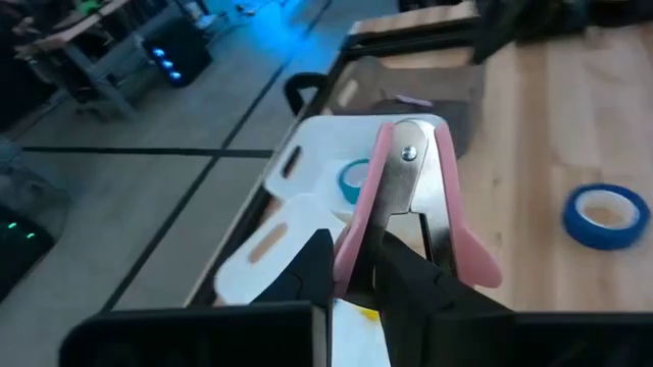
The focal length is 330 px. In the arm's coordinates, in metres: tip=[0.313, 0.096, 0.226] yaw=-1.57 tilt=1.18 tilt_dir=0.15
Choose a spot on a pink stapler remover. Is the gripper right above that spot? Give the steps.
Pink stapler remover: pixel (410, 194)
Spot straight below the gripper: (359, 244)
Gap right in the image ≈ 0.020 m
Gap up in the image ≈ 0.005 m
Image right, in the arm's axes = (cos(yaw), sin(yaw)) = (cos(-1.57), sin(-1.57)) = (0.001, -1.000)
Image up, in the arm's axes = (-sin(yaw), cos(yaw)) = (1.000, 0.001)
Move = gap right × image right + gap up × image up = 0.020 × (0.001, -1.000) + 0.005 × (1.000, 0.001) = (0.005, -0.020) m
Target = tip + move = (0.313, 0.096) + (0.005, -0.020) = (0.318, 0.076) m
Length of the move = √(0.005² + (-0.020)²) = 0.021 m
Lined up (within 0.02 m)? 0.021 ≥ 0.02, so no
